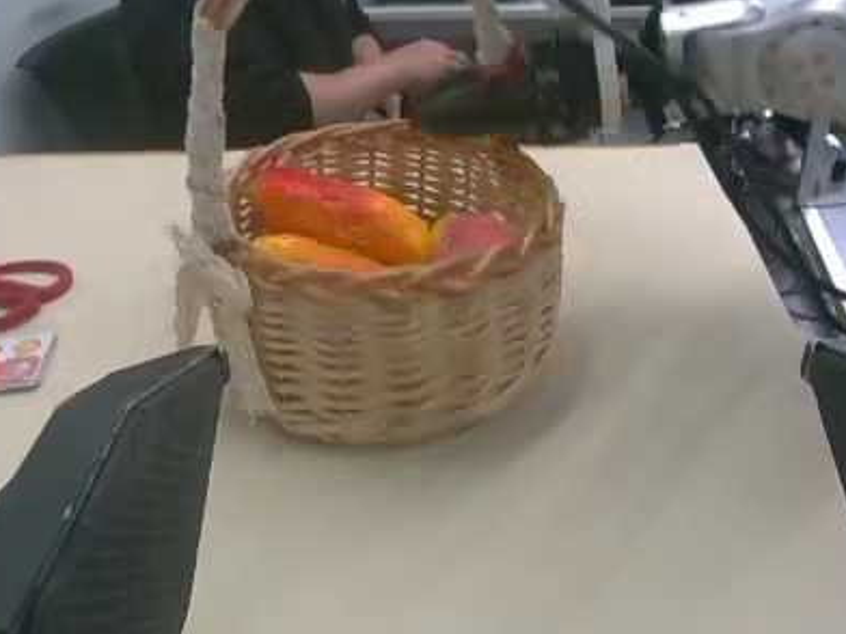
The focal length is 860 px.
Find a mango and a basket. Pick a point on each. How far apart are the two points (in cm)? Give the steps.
Mango: at (331, 210), depth ≈ 45.8 cm
Basket: at (404, 354), depth ≈ 38.4 cm
Offset across the image ≈ 8.4 cm
Depth offset = 45.8 − 38.4 = 7.4 cm
Total distance = √(offset across the image² + depth offset²) = √(8.4² + 7.4²) = 11.2 cm
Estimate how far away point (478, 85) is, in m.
0.44
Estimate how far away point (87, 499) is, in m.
0.07
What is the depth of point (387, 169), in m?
0.54
